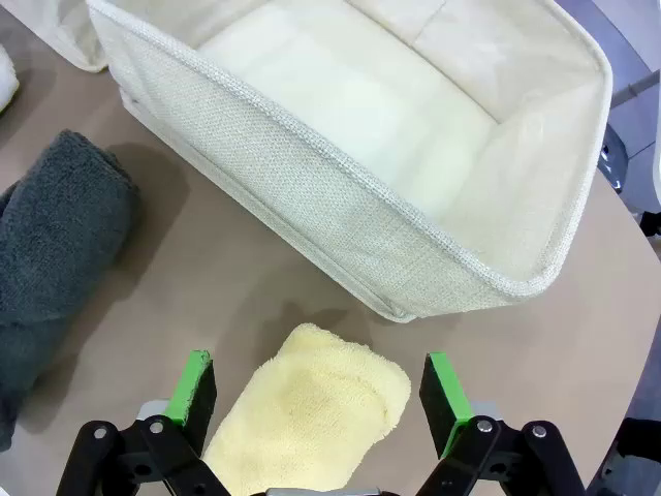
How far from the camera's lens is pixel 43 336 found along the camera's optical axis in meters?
0.162

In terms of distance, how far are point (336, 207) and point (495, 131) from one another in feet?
0.686

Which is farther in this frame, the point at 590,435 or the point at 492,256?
the point at 590,435

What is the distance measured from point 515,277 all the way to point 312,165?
0.333ft

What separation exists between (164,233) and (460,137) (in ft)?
0.780

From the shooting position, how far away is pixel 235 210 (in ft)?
0.806

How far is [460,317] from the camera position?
0.881 ft

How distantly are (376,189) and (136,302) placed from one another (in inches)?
7.09

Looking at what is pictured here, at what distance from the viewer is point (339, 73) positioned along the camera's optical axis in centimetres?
26.9

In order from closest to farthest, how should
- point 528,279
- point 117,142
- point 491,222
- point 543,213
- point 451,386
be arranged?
point 451,386 → point 528,279 → point 543,213 → point 491,222 → point 117,142

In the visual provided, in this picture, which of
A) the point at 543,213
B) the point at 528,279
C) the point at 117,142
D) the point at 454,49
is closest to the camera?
the point at 528,279

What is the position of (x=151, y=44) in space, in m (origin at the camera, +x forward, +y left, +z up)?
(0.127, 0.076, 0.088)

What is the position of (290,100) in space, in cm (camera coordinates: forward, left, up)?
(25.9, 3.0, 11.4)

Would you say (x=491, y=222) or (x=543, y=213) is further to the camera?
(x=491, y=222)

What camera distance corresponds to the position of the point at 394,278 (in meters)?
0.184

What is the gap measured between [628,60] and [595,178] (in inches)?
60.28

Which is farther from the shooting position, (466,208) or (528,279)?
(466,208)

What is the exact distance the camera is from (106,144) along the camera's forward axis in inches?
9.10

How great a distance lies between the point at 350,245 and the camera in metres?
0.184

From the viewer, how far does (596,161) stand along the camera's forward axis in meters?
0.165

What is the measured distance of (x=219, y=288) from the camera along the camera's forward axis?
237 millimetres

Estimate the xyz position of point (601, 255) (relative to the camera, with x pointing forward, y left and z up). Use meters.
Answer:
(0.314, -0.276, 0.000)

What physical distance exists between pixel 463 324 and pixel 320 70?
223 millimetres
